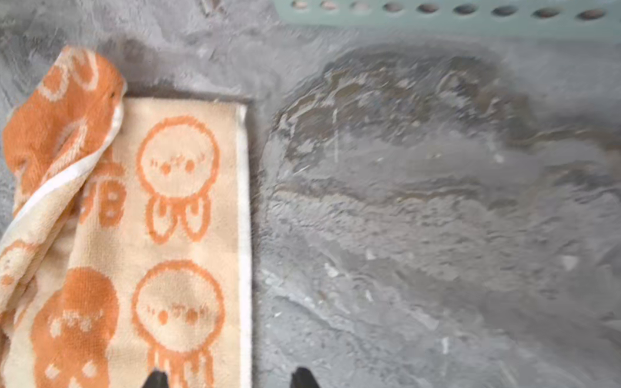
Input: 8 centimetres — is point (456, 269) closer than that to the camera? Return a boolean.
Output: False
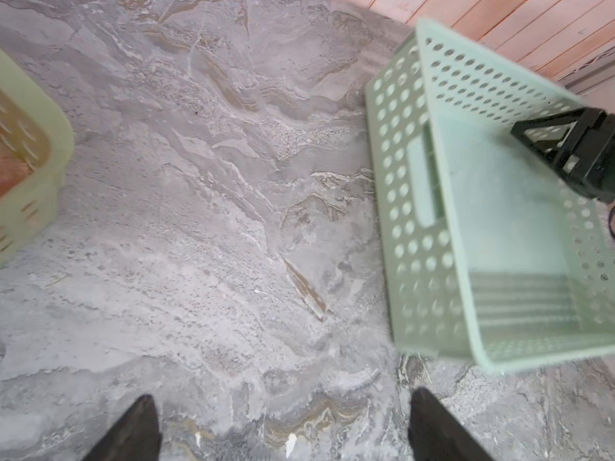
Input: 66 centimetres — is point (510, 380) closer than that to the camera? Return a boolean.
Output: True
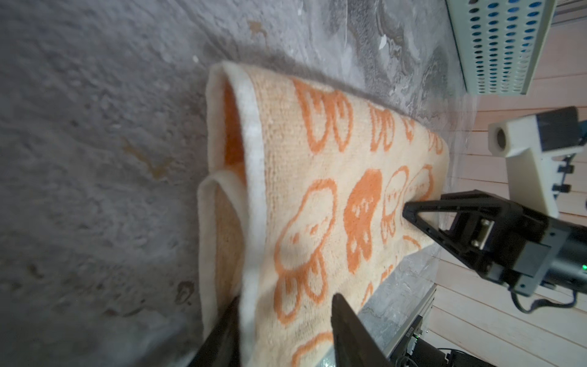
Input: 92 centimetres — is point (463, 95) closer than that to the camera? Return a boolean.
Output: True
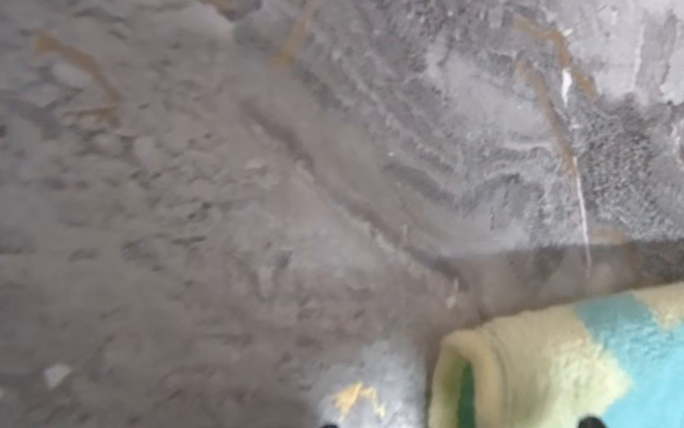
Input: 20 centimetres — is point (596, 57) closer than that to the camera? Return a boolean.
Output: True
